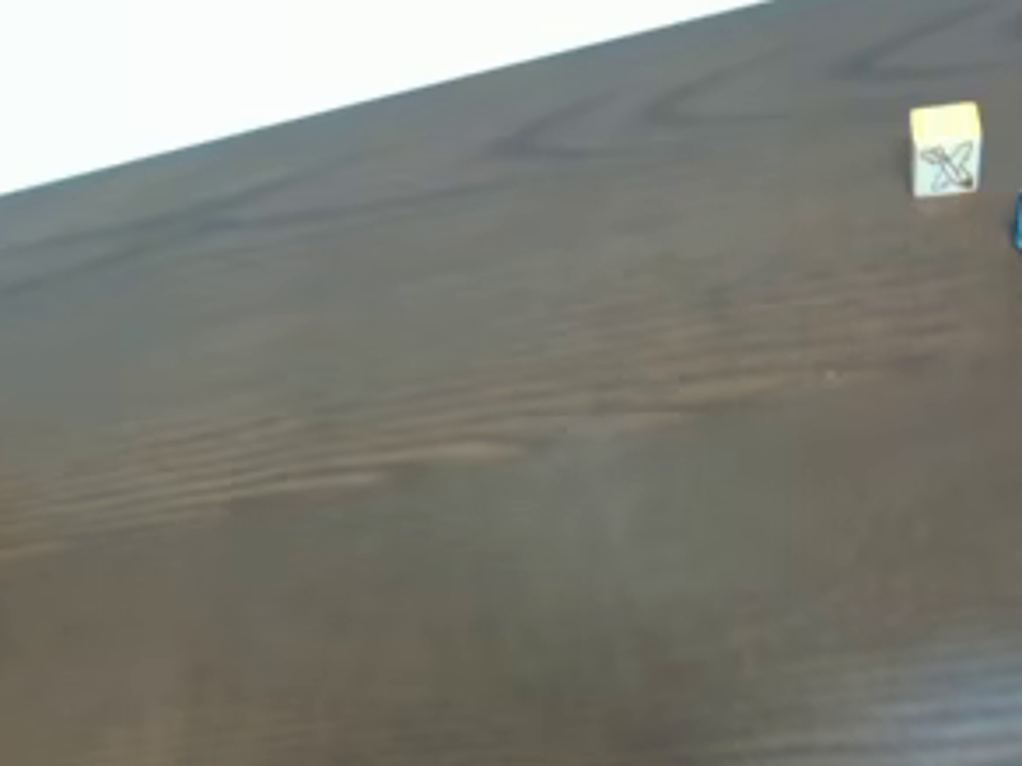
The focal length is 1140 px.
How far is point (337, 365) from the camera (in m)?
0.566
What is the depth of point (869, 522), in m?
0.429
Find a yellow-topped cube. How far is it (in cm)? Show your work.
Position in the image: (943, 127)
Edge pixels: (946, 106), (946, 194)
Apparent span = 194 - 106 = 88 px
Actual span: about 3.9 cm
Depth = focal length * actual span / apparent span = 1140 * 3.9 / 88 = 50.5 cm
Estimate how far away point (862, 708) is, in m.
0.382
